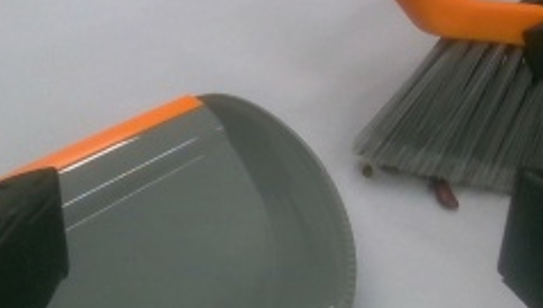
[request] How far back is pixel x=172, y=30 relative to pixel x=361, y=128, as seen by the camera? (Unit: centimeters)
[reply] ~4.7 centimeters
[request] quick check: pixel x=457, y=96 or pixel x=30, y=254 closer to cam?
[reply] pixel x=30, y=254
[request] How far is pixel x=26, y=28 from pixel x=172, y=30? (Unit: centimeters)
[reply] ~8.8 centimeters
